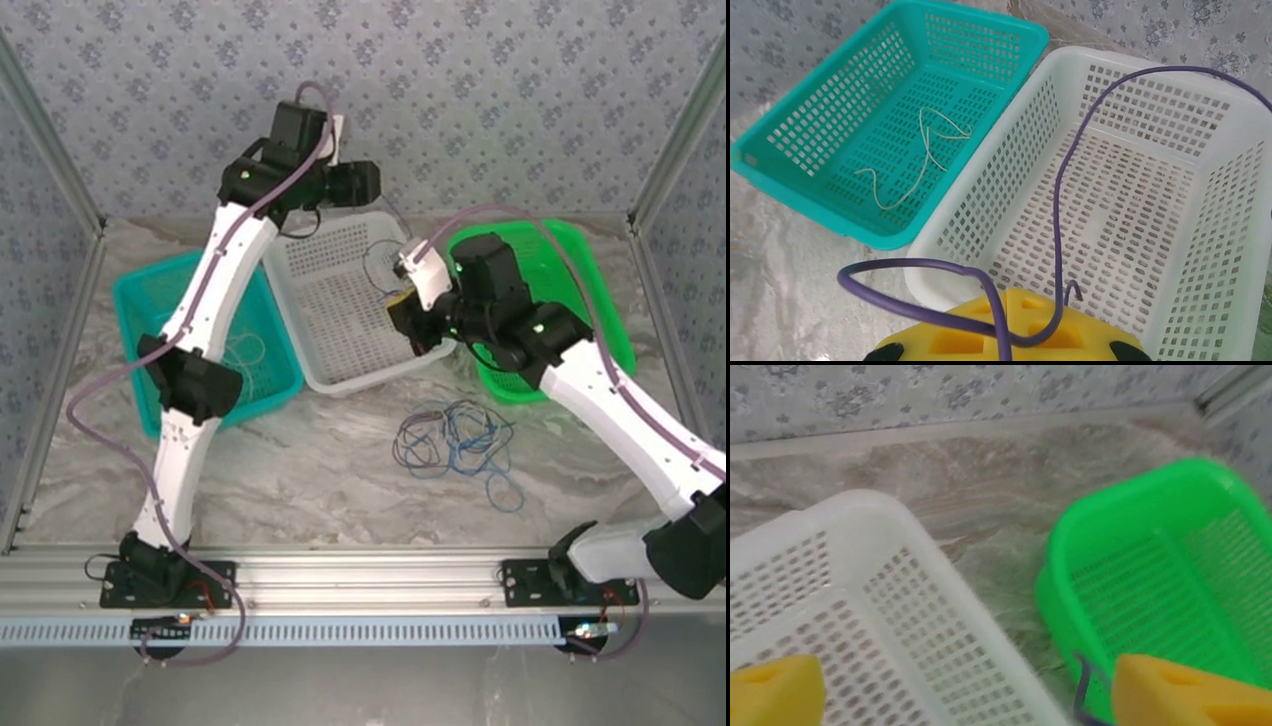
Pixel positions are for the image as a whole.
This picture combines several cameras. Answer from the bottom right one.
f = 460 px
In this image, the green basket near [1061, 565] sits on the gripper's right.
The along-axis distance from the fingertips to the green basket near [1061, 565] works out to 226 millimeters.
